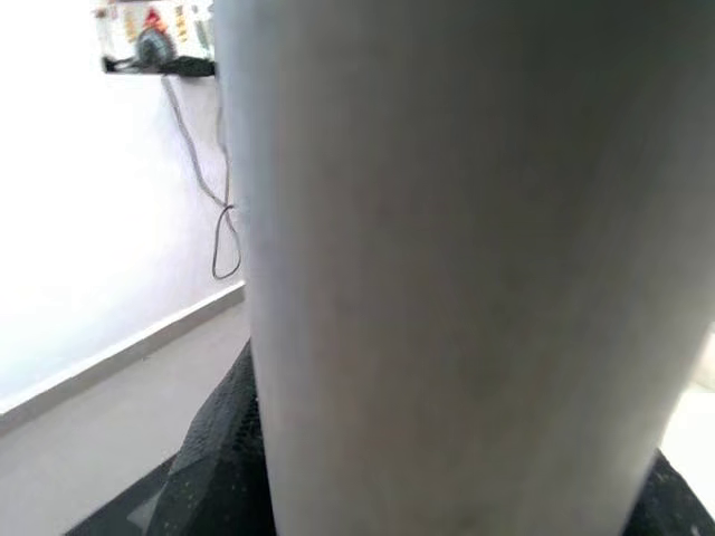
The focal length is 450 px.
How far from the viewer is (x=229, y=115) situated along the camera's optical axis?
0.185 ft

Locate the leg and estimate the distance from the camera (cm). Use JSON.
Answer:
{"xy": [447, 257], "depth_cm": 5.2}

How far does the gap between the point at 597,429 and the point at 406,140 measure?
4.6 cm

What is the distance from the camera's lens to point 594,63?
0.05 metres

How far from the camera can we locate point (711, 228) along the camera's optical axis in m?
0.05

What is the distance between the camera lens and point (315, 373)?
61mm

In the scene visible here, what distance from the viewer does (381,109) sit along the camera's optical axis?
48mm

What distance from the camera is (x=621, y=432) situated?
6.2 centimetres

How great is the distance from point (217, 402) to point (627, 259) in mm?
61

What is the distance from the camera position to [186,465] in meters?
0.06

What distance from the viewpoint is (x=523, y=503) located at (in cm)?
6.5

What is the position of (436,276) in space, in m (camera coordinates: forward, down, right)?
(0.053, 0.001, 0.009)

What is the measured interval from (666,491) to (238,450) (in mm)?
62

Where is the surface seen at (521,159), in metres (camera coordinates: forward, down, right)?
(0.048, -0.011, 0.018)

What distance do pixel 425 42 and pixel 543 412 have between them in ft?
0.15
